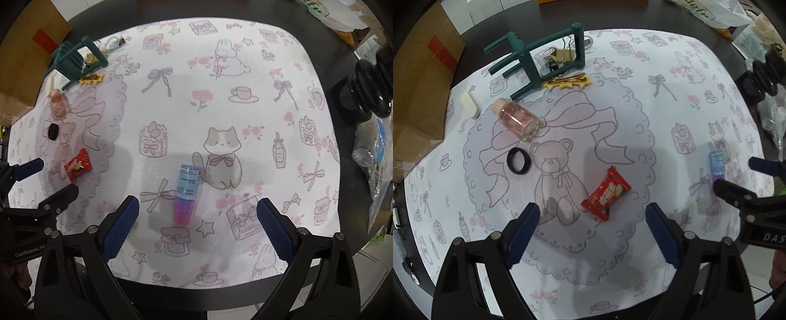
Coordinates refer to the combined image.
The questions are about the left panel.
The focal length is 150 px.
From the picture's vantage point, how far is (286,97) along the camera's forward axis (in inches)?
6.28

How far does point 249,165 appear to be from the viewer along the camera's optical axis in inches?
5.94

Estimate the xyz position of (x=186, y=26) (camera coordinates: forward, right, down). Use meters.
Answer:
(0.177, -0.017, -0.208)

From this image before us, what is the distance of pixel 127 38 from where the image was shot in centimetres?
17.8

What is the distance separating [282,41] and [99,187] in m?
0.351

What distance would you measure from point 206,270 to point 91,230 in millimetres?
135

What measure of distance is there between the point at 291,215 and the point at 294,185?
0.035 metres

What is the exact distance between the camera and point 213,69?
6.49 inches

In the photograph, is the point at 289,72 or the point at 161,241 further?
the point at 289,72

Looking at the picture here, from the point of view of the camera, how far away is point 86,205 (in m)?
0.149

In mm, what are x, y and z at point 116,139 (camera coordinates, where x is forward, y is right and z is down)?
(157, -94, -19)

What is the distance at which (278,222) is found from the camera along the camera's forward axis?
7.9 centimetres

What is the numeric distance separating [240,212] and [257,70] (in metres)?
0.176

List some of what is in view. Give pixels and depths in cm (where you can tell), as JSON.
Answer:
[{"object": "white cloth", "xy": [246, 74], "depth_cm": 16.4}, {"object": "black stand", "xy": [364, 91]}]

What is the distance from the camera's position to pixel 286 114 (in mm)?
157

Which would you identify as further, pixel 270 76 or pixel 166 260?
pixel 270 76

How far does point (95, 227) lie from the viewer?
0.224 ft
